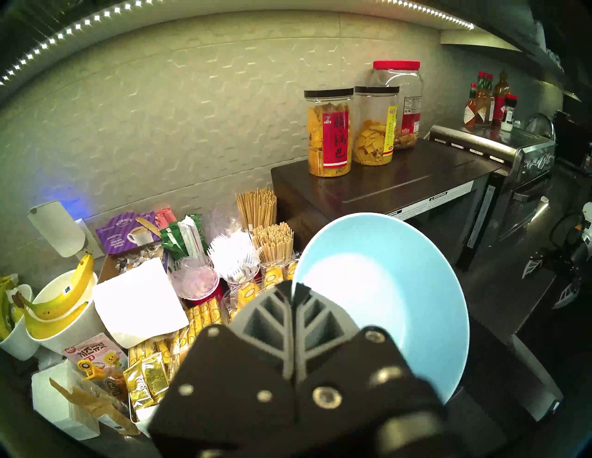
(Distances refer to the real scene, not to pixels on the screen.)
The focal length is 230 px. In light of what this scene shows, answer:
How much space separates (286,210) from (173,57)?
416mm

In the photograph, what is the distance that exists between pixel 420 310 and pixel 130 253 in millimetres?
646

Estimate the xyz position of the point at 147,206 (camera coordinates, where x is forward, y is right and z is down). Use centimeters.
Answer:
(53.0, -36.7, -5.2)

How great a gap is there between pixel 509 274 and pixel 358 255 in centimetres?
72.9

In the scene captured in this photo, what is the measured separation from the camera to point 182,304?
48.8 centimetres

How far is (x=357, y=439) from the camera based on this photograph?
0.040 m

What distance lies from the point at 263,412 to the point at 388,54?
0.819 m

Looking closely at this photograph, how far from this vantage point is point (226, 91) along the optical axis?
48.2 cm

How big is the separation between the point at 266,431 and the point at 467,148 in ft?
2.620

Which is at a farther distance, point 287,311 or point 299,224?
point 299,224

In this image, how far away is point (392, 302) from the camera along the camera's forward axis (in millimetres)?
161

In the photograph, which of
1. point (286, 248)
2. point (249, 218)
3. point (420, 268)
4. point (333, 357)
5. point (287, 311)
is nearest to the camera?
point (333, 357)

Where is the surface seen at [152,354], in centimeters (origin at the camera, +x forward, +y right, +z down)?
(40.6, -28.9, 25.7)

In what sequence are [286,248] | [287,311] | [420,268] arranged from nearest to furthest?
[287,311] → [420,268] → [286,248]

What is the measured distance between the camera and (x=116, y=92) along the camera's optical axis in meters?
0.386

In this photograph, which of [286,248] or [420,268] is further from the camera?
[286,248]

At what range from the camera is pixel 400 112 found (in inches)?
21.22

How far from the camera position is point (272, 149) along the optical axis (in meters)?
0.596

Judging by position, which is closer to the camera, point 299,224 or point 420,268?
point 420,268

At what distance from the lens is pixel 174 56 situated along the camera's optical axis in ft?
1.316

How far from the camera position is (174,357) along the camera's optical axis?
0.380m

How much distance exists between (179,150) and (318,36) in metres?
0.437

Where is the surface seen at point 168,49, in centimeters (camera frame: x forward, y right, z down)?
(38.9, -25.8, -36.6)
